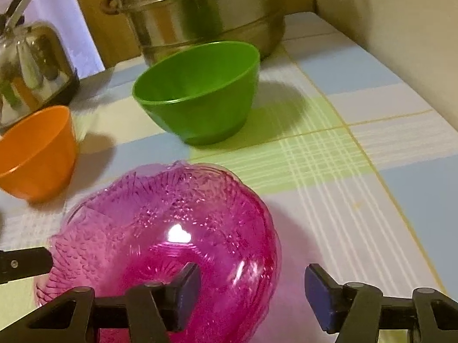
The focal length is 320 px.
Q1. In relation to the magenta bowl located at (161, 218), is the orange bowl located at (31, 164) right or left in the image?
A1. left

Q2. Against the steel kettle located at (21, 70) as a reference, what is the depth of the magenta bowl located at (161, 218) relative to the camera? Answer farther or closer.
A2. closer

Q3. Relative position in the image: is the green bowl located at (194, 113) right or left of the orange bowl located at (31, 164)?
A3. right

Q4. Can you confirm whether the green bowl located at (194, 113) is wider than 0.2 metres?
A4. No.

Q5. Which way, right or left, should the steel kettle be shifted to be centred horizontally in the image?
A5. right

